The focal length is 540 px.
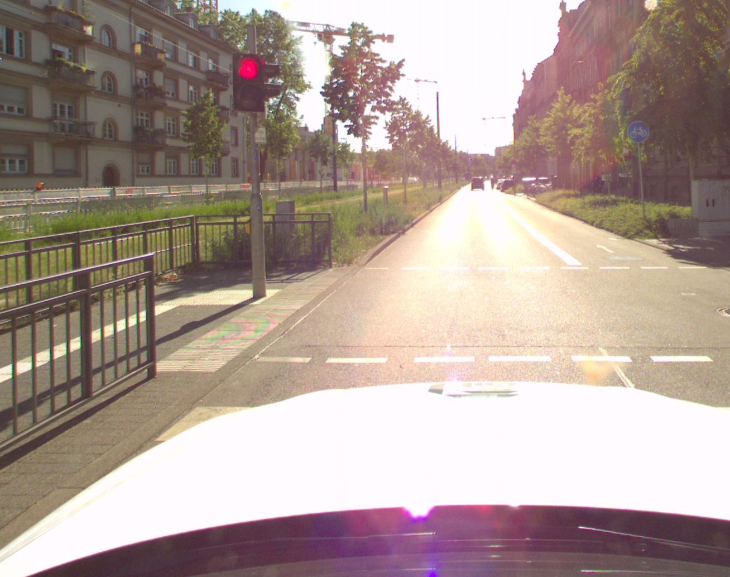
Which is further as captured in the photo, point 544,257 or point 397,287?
point 544,257

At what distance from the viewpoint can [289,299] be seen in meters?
7.49

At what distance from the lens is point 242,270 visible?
1013 centimetres

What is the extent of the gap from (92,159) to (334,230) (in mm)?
32807

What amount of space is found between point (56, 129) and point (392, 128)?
72.2ft

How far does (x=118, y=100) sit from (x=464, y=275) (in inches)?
1523

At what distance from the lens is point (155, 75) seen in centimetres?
4398

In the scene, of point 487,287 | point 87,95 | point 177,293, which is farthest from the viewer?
point 87,95

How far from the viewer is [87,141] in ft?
121

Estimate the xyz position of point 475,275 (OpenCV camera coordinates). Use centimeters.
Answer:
(185, -19, 886)

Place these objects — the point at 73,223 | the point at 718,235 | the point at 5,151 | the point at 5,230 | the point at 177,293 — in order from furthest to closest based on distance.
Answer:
the point at 5,151
the point at 73,223
the point at 5,230
the point at 718,235
the point at 177,293

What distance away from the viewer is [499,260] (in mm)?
10043

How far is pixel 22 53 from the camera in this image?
3254 cm

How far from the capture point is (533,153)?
50.1 meters

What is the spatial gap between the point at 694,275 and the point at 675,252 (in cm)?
286

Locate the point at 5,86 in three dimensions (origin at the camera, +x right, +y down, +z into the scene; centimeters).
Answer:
(-1904, -1092, 3178)

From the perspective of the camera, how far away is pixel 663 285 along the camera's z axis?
23.7ft

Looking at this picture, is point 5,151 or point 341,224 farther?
point 5,151

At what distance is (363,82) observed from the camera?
15.7 meters

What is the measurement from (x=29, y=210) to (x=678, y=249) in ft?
62.6

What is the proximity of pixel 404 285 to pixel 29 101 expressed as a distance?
109 feet

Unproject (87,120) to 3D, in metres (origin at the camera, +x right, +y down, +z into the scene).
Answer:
(-17.55, -10.91, 37.58)

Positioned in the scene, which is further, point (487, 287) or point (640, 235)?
point (640, 235)
